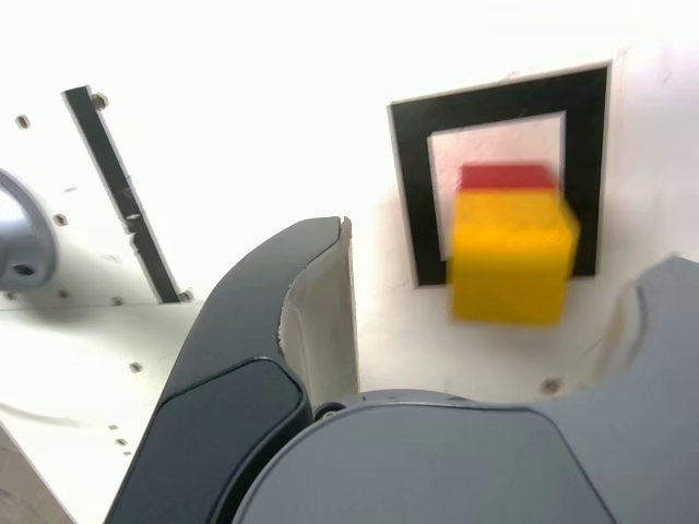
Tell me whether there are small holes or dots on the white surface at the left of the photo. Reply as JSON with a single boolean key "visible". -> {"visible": true}
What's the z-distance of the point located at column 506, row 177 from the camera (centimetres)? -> approx. 19.4 cm
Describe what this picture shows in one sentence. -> A dark grey gripper is open over a white surface, with a yellow block with a red part at its far end between its fingers, near a black square outline.
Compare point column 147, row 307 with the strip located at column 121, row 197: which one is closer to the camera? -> the strip located at column 121, row 197
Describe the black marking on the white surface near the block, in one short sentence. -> It is a thick black square outline with a pale centre.
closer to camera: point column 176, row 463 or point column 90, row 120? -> point column 176, row 463
